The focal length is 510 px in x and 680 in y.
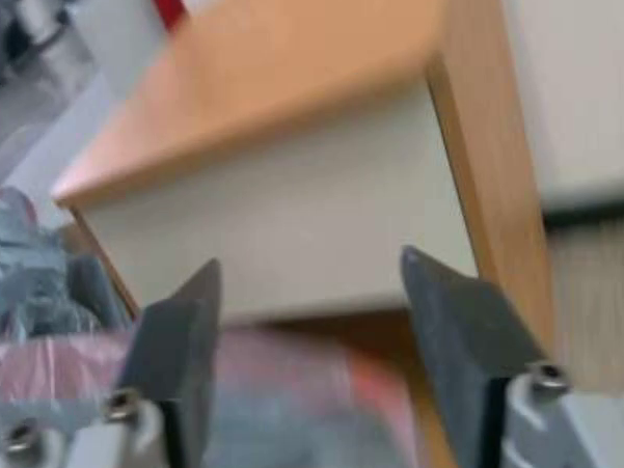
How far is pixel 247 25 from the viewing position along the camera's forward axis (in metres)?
0.546

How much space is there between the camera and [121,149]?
0.480 m

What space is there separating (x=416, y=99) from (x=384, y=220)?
0.090m

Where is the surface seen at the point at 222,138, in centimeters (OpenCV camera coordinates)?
(-7.0, -5.5, 38.9)

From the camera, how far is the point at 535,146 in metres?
0.744

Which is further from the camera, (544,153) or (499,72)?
(544,153)

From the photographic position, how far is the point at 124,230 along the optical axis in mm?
500

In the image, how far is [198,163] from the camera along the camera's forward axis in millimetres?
410

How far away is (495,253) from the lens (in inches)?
15.87

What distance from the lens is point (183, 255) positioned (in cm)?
49.7

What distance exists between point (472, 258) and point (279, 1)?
294 millimetres

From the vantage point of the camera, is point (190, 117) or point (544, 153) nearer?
point (190, 117)

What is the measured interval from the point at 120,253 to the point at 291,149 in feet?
0.775

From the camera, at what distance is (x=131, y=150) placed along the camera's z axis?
468 millimetres

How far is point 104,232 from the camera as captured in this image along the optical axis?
0.510 m

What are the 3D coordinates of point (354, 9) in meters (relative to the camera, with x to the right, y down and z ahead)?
(0.034, -0.140, 0.426)

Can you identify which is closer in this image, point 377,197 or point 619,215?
point 377,197

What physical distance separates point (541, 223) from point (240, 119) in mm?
523

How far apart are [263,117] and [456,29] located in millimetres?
144

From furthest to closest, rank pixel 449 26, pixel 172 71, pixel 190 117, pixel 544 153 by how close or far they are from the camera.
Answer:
pixel 544 153, pixel 172 71, pixel 190 117, pixel 449 26

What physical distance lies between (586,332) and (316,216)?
0.464 meters

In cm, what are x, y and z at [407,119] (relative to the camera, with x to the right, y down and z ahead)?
(6.4, -5.8, 35.1)

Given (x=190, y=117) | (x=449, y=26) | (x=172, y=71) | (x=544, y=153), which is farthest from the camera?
(x=544, y=153)
